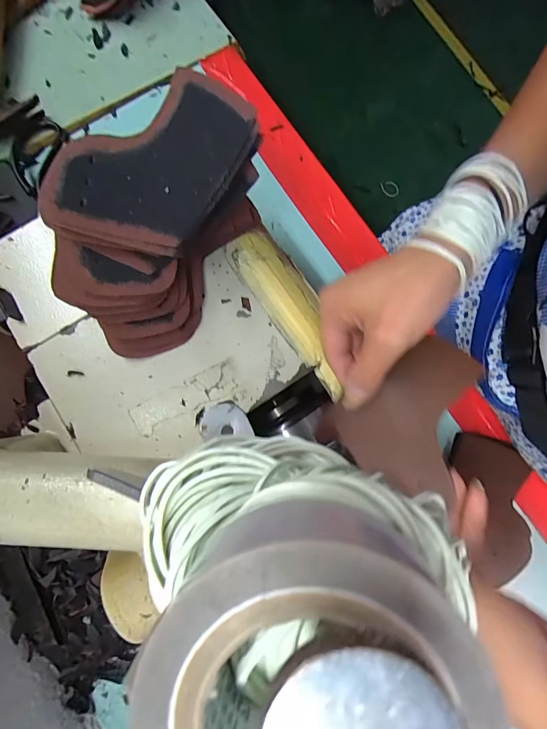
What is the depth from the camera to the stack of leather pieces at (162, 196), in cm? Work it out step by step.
Edge pixels: (177, 70), (177, 346)
Physical size parallel to the image plane ≈ 19.6 cm
Apparent size = 346 - 70 = 276 px
Focal length ≈ 370 px
Distance from the camera = focal length × physical size / apparent size = 370 × 19.6 / 276 = 26.3 cm
